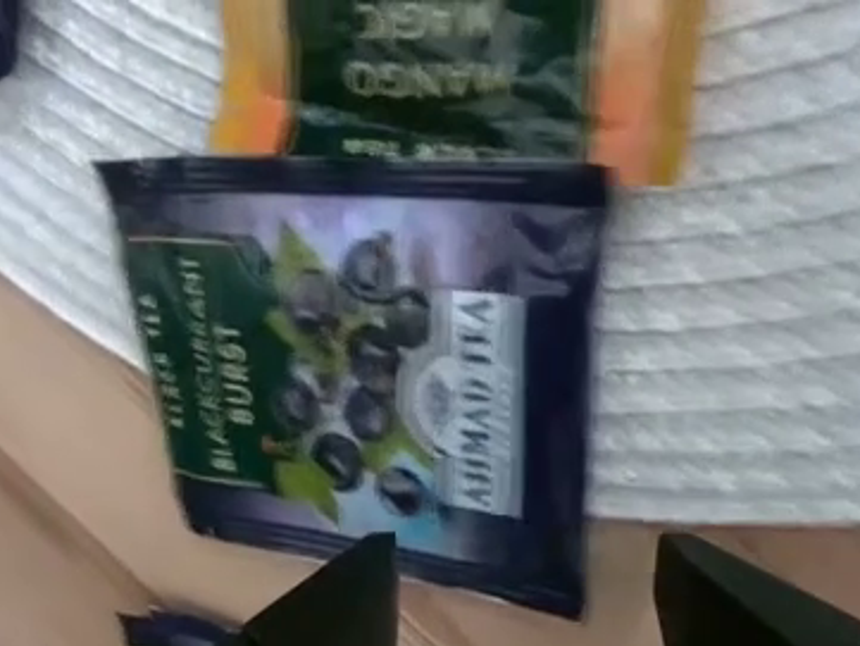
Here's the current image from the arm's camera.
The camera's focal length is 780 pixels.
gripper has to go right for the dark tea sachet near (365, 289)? no
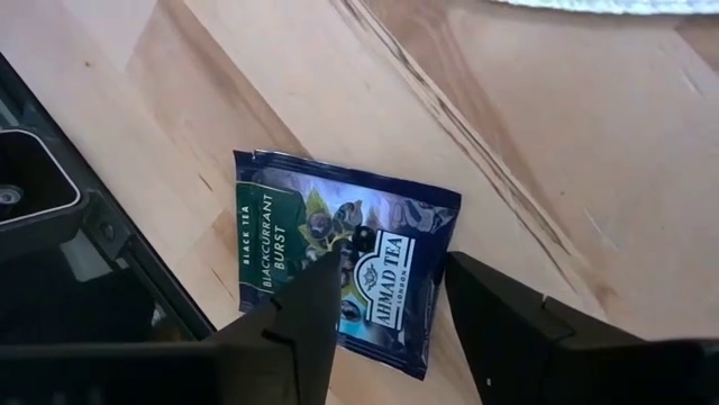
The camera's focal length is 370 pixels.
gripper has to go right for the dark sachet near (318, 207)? no
